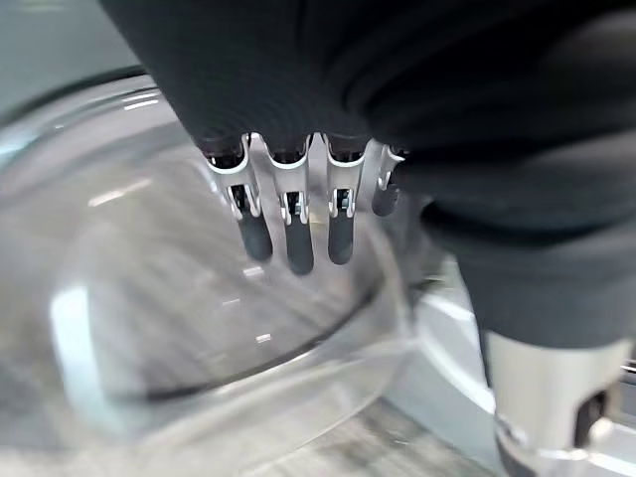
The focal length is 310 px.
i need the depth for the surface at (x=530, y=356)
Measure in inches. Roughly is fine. Somewhere near 3 in.
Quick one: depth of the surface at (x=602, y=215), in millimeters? Estimated at 46 mm.
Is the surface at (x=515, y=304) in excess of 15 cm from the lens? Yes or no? No
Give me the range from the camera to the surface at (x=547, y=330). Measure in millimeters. That's 63 mm.
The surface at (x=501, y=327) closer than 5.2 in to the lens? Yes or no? Yes
